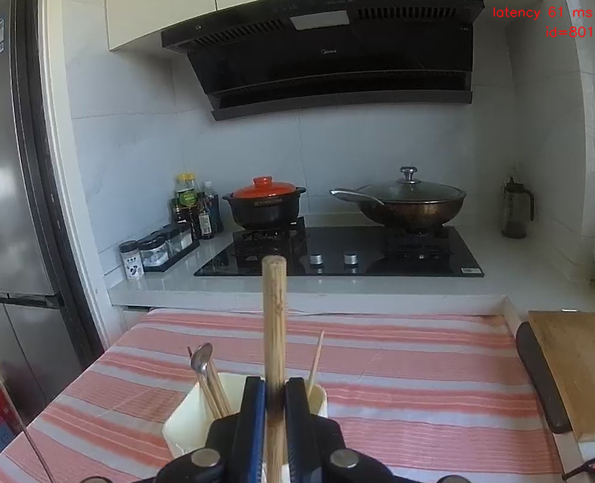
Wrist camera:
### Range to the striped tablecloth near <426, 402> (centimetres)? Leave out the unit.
48.6

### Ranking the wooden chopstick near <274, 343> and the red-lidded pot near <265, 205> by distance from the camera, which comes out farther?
red-lidded pot

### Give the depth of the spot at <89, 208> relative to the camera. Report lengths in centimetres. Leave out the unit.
87.0

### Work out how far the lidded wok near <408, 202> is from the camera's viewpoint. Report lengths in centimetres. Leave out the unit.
84.9

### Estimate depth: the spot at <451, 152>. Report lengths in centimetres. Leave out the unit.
114.9

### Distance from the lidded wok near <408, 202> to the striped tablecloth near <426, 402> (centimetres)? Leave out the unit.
49.9

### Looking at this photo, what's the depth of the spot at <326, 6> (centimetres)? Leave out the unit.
78.4

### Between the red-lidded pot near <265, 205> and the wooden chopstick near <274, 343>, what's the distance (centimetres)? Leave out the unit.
89.3

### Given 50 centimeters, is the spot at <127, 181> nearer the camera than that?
no

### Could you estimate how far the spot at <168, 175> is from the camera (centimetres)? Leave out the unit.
127.1

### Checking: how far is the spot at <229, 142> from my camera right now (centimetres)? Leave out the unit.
131.8

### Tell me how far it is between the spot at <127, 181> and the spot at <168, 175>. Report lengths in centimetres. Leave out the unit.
24.7

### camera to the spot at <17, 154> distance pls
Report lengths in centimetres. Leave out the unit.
79.9

